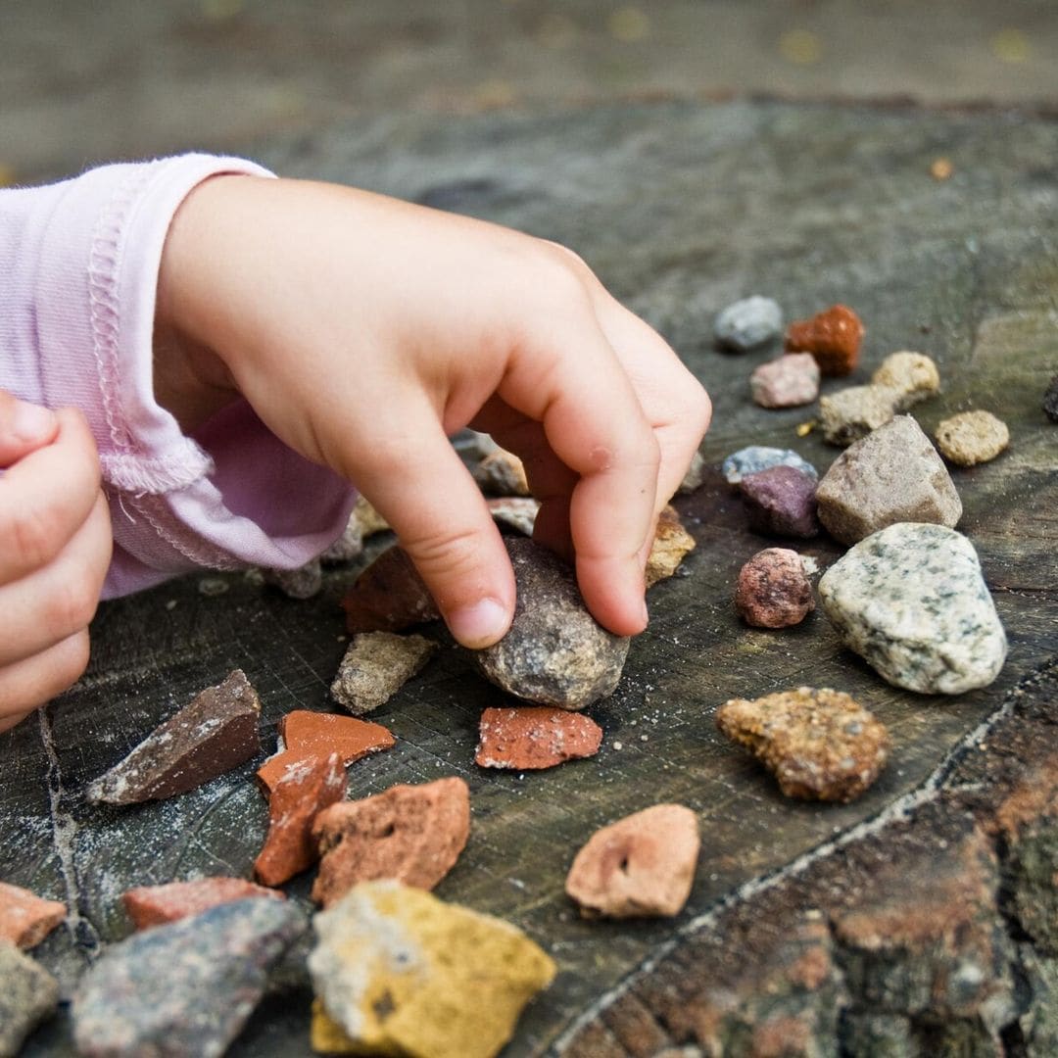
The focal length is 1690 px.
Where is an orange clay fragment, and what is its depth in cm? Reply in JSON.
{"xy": [829, 339], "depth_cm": 45.2}
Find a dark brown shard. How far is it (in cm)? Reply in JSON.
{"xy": [187, 747], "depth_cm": 32.5}
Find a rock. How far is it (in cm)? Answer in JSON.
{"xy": [916, 609], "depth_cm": 32.1}
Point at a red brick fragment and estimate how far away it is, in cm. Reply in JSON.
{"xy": [185, 898], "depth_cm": 29.2}
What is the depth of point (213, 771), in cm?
33.1
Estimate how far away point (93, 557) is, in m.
0.33
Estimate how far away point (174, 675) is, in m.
0.37
